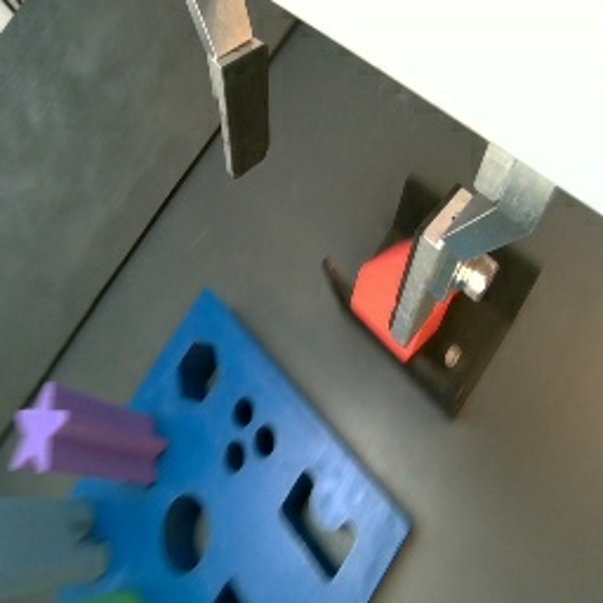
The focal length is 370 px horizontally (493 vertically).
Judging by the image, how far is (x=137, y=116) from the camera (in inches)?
17.17

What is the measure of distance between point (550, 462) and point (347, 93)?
1.106ft

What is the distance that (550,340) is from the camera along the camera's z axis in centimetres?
28.6

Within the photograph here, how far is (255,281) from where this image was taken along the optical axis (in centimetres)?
39.2

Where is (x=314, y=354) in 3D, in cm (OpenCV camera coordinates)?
(1.9, 3.6, 34.6)

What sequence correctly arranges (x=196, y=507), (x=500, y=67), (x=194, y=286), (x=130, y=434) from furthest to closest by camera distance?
(x=194, y=286)
(x=196, y=507)
(x=130, y=434)
(x=500, y=67)

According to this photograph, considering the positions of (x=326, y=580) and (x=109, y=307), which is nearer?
(x=326, y=580)

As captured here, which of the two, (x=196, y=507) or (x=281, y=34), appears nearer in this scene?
(x=196, y=507)

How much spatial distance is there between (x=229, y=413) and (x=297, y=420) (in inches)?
2.33

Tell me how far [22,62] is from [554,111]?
50.3 centimetres

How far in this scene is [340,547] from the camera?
0.29 meters

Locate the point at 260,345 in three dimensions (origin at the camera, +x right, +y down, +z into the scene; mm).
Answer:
(-34, 31, 368)

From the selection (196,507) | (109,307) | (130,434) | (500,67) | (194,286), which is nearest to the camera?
(500,67)

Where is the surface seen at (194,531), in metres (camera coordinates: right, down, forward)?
(-0.090, 0.153, 0.329)

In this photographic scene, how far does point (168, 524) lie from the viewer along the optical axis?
0.983 ft

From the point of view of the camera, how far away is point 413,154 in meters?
0.37

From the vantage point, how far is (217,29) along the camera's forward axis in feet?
0.41

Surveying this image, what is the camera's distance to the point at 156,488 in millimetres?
304

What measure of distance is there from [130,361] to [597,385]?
433 millimetres

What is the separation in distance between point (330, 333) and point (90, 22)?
37.2 cm

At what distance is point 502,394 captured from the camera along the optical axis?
0.29m

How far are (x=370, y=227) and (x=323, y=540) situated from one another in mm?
218

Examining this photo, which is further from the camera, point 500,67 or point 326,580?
point 326,580
